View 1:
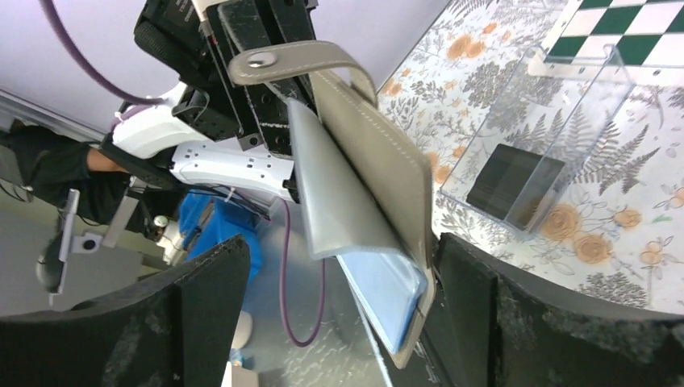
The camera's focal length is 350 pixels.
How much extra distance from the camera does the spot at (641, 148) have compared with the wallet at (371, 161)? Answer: 0.196 meters
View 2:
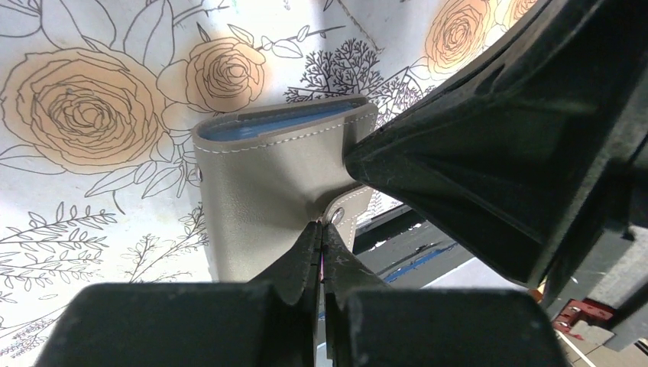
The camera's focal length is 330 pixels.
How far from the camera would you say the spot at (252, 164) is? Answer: 0.114 meters
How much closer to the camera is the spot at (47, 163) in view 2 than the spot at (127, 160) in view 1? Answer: 0.401 meters
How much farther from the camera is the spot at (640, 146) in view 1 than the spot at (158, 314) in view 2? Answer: 0.294 meters
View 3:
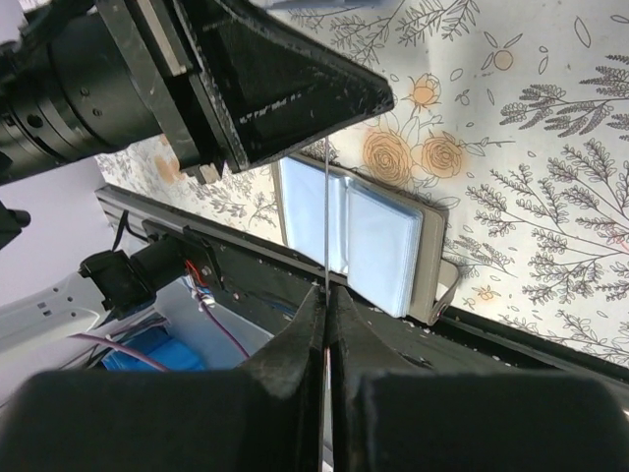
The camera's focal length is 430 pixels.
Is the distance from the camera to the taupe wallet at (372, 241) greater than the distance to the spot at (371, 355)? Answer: yes
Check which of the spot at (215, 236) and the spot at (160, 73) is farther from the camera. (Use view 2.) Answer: the spot at (215, 236)
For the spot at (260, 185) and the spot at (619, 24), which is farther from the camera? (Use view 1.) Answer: the spot at (260, 185)
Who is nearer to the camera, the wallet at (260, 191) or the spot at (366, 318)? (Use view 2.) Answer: the spot at (366, 318)
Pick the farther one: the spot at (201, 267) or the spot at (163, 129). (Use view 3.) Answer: the spot at (201, 267)
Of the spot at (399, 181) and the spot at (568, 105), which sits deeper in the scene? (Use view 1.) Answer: the spot at (568, 105)
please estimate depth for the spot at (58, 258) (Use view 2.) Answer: 0.121 meters
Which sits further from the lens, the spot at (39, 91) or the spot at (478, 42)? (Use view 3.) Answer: the spot at (478, 42)
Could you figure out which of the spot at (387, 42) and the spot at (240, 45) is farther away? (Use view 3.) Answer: the spot at (387, 42)
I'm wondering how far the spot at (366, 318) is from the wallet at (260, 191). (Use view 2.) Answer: 0.097 meters
